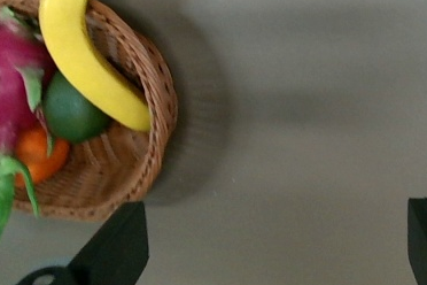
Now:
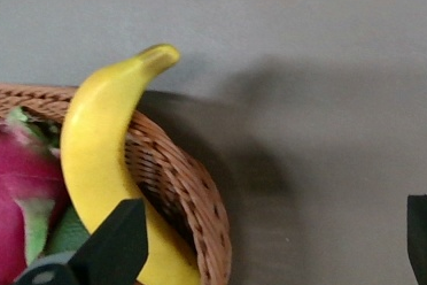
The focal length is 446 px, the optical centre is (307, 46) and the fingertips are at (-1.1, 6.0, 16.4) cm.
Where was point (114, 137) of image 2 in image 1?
[76, 14]
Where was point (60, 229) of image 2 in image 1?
[50, 87]
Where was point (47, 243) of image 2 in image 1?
[42, 96]
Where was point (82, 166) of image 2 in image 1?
[55, 35]
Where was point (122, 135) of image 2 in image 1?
[82, 13]
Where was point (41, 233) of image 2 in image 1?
[37, 89]
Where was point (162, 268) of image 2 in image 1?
[124, 103]
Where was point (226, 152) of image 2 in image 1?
[166, 29]
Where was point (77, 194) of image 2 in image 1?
[56, 55]
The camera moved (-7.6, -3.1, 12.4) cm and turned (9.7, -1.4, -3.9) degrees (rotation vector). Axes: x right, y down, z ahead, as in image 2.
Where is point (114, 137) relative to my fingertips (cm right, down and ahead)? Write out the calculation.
Match in image 1: (76, 14)
Lens distortion: small
Corrected for the turn = (76, 14) rotated by (-9.7, 1.4, 3.9) degrees = (90, 74)
Disparity in y = 74 − 137 = -63 px
Pixels from centre = 74 − 46 = 28 px
Depth = (focal length × move down − pixels from centre × move ahead) ÷ disparity = (446 × (-3.1) − 28 × 12.4) ÷ (-63) = (-1382.6 − 347.2) ÷ (-63) = -1729.8 ÷ (-63) = 27.5 cm
Right of the camera = (x − centre x) × depth ÷ focal length = (114 − 307) × 27.5 ÷ 446 = -11.9 cm
Down from the camera = (y − centre y) × depth ÷ focal length = (137 − 46) × 27.5 ÷ 446 = 5.6 cm
From the fingertips = (right, down, depth) − fingertips = (-11.9, 5.6, 27.5) − (-1.1, 6.0, 16.4) = (-10.8, -0.4, 11.1) cm
Between the fingers? no
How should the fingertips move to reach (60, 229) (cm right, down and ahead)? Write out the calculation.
Match in image 1: (50, 87)
Lens distortion: small
Corrected for the turn = (50, 87) rotated by (-9.7, 1.4, 3.9) degrees = (53, 146)
Disparity in y = 146 − 229 = -83 px
Pixels from centre = 146 − 46 = 100 px
Depth = (focal length × move down − pixels from centre × move ahead) ÷ disparity = (446 × (-3.1) − 100 × 12.4) ÷ (-83) = (-1382.6 − 1240) ÷ (-83) = -2622.6 ÷ (-83) = 31.6 cm
Right of the camera ≈ -17.7 cm
Down from the camera ≈ 13.1 cm
From the fingertips = (right, down, depth) − fingertips = (-17.7, 13.1, 31.6) − (-1.1, 6.0, 16.4) = (-16.6, 7.1, 15.2) cm
Between the fingers? no
